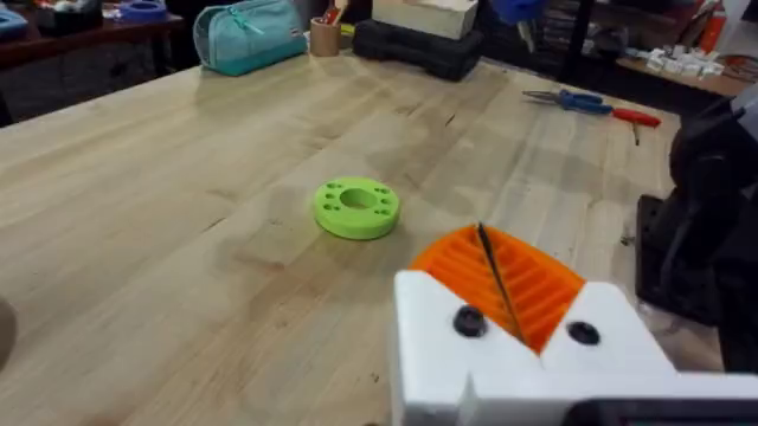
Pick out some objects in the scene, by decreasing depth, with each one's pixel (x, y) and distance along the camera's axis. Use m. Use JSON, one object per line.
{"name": "wooden pen cup", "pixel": [325, 38], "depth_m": 0.821}
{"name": "black plastic case", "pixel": [442, 57], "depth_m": 0.795}
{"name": "blue pliers", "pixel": [567, 99], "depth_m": 0.781}
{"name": "red screwdriver", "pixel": [635, 117], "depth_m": 0.766}
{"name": "teal pencil case", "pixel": [239, 38], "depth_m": 0.684}
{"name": "green plastic ring", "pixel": [360, 208], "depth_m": 0.459}

